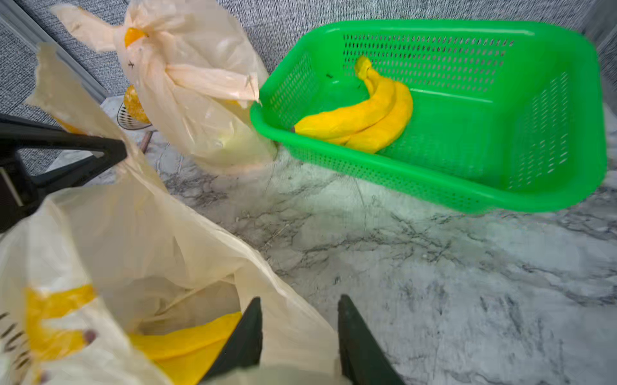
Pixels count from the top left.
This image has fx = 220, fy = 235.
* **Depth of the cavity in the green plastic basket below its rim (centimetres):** 9.8 centimeters
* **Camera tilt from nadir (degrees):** 33°
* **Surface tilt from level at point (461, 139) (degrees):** 3°
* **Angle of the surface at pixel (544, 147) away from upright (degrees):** 13°
